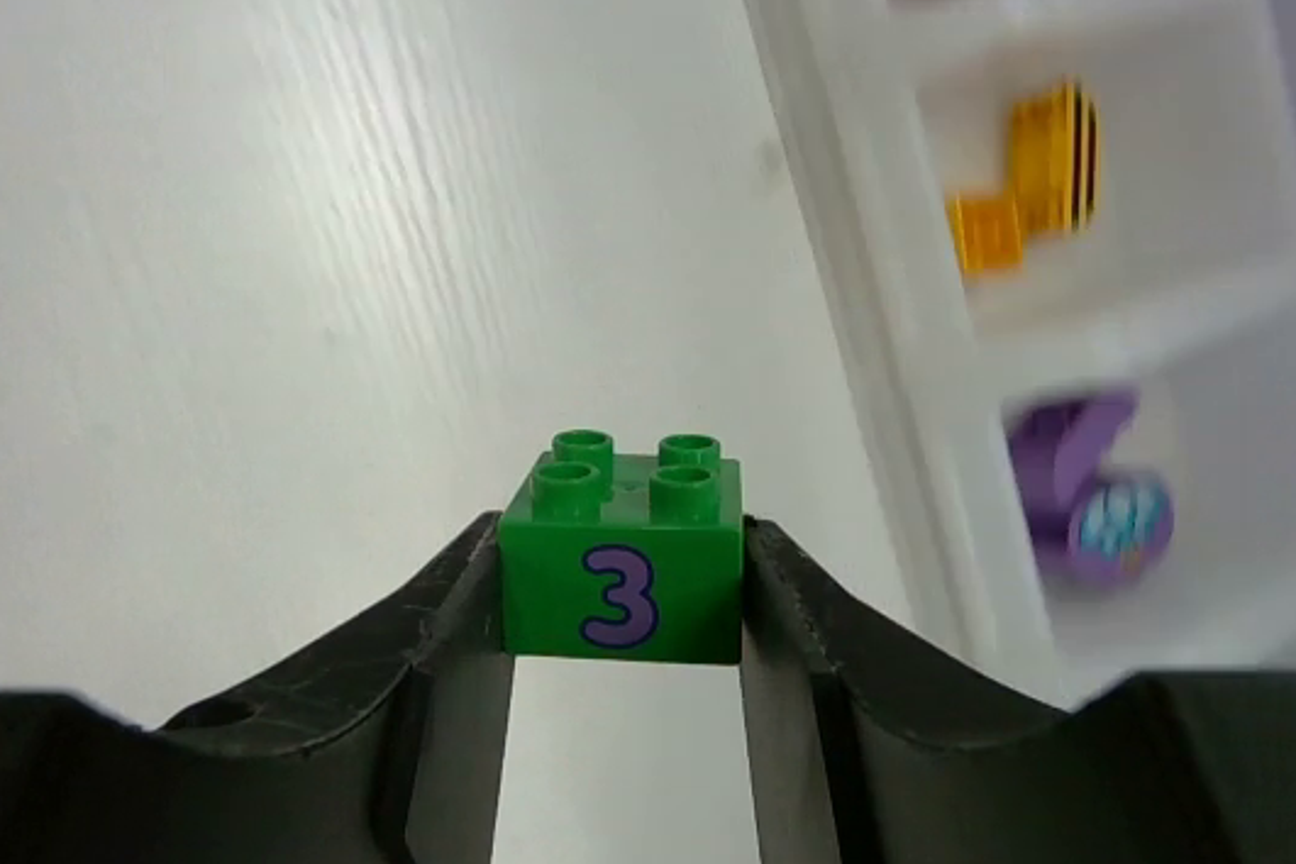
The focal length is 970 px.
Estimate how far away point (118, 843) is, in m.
0.043
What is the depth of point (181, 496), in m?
0.276
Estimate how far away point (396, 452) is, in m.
0.302
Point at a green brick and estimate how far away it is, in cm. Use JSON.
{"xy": [618, 545], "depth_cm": 12.1}
